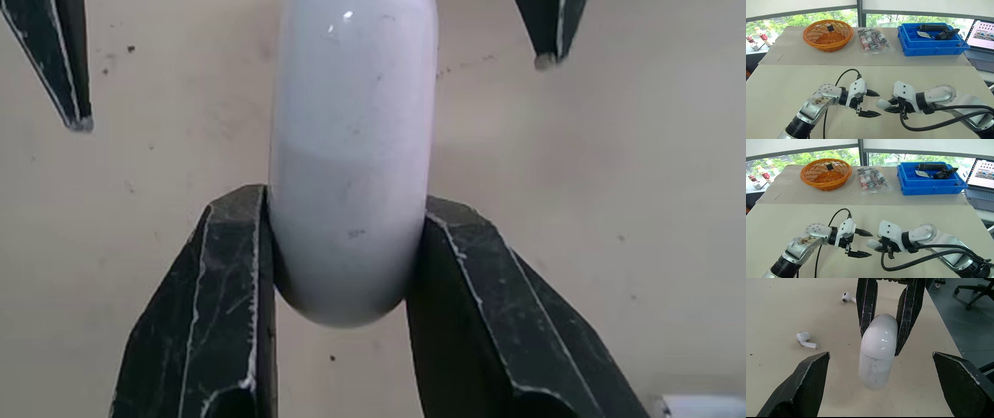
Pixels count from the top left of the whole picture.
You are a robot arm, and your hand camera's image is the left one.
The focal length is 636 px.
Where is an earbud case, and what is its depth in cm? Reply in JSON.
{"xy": [353, 111], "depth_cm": 7.5}
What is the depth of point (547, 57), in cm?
10.1
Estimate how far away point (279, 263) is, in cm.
8.4
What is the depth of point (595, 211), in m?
0.15
